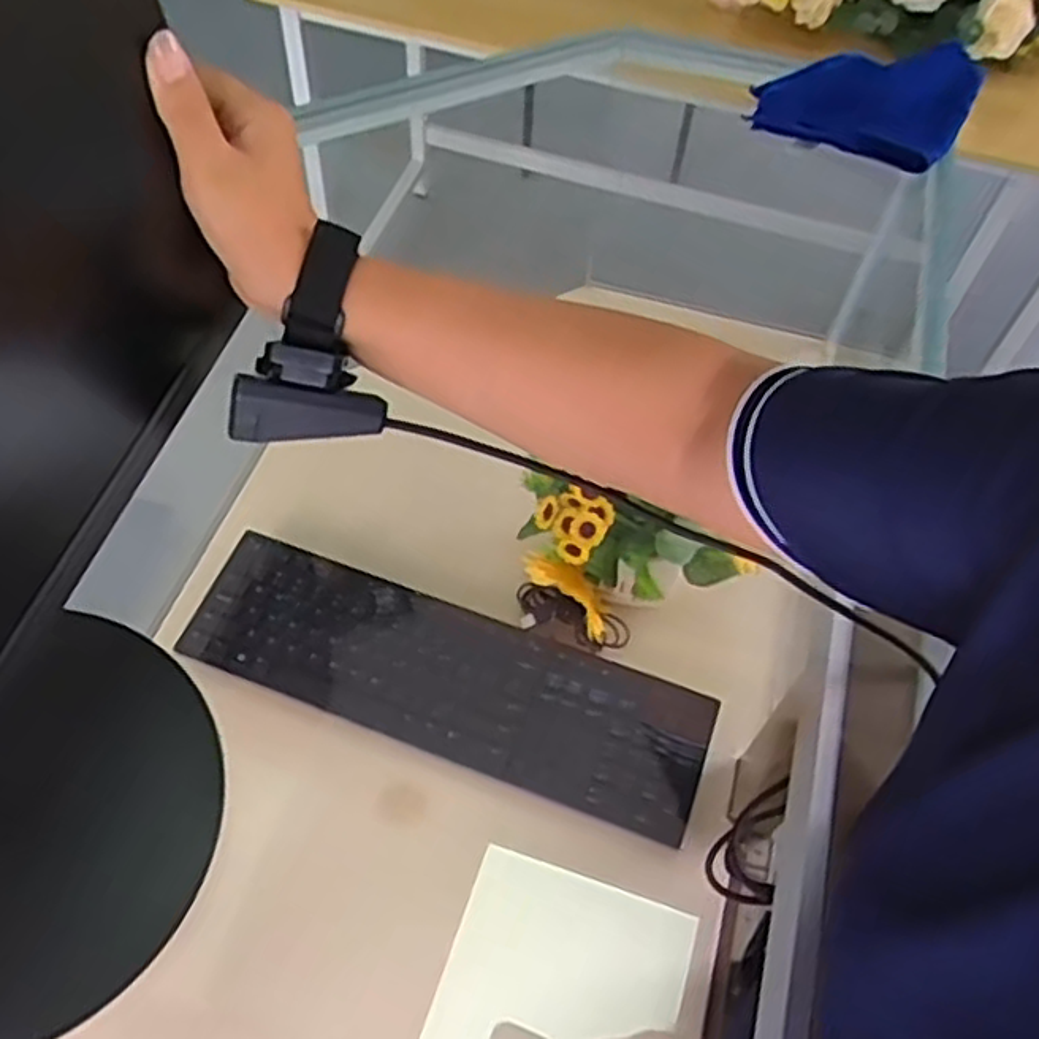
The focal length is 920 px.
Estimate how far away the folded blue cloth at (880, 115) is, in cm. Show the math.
Edge pixels: (749, 117), (979, 94)
Real size ≈ 18.7 cm
Size in pixels = sqrt((979 - 749)^2 + (117 - 94)^2) = 231 px
Distance from the camera = focal length * real size / size in pixels = 920 * 18.7 / 231 = 74.5 cm
